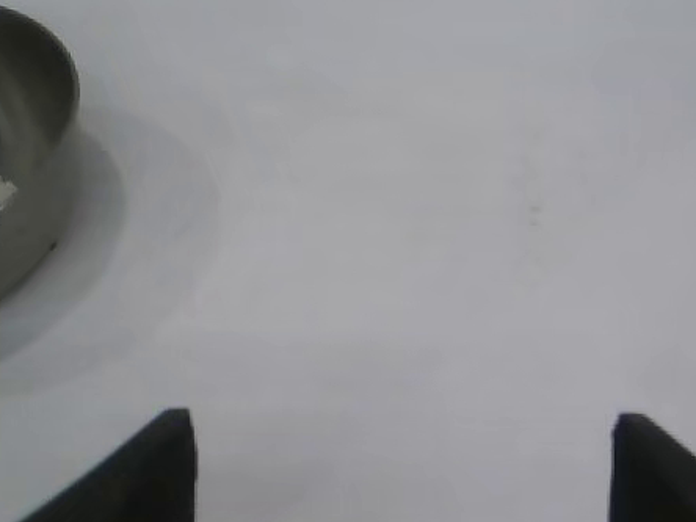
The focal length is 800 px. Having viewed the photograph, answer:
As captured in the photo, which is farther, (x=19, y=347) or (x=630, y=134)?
(x=630, y=134)

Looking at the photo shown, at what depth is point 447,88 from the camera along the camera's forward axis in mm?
393

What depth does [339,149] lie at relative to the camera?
36.5 cm

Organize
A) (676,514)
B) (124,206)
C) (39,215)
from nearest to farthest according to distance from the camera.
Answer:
(676,514), (39,215), (124,206)

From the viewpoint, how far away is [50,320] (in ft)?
1.012

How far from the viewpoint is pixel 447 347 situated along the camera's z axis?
29.6 centimetres

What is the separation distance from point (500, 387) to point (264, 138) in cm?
16.2

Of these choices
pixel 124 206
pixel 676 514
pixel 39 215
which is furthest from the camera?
pixel 124 206

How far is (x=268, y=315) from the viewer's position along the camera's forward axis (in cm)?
30.7

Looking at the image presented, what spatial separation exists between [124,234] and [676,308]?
8.72 inches

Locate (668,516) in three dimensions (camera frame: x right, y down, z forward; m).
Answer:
(0.039, 0.031, 0.097)

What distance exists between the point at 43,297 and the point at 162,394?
66 mm

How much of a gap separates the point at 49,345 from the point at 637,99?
11.19 inches

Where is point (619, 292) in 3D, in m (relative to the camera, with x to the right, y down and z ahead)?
(0.107, 0.012, 0.310)

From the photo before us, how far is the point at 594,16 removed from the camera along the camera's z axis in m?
0.430

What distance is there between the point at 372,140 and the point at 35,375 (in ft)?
0.562

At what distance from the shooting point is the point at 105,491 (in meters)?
0.096

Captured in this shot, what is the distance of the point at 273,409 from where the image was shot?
0.924 ft

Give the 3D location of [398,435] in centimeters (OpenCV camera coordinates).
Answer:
(1.7, 5.9, 27.4)

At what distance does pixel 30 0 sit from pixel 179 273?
212 mm

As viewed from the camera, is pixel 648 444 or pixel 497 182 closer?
pixel 648 444

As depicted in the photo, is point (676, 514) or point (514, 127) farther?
point (514, 127)

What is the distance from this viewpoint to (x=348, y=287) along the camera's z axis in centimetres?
31.5
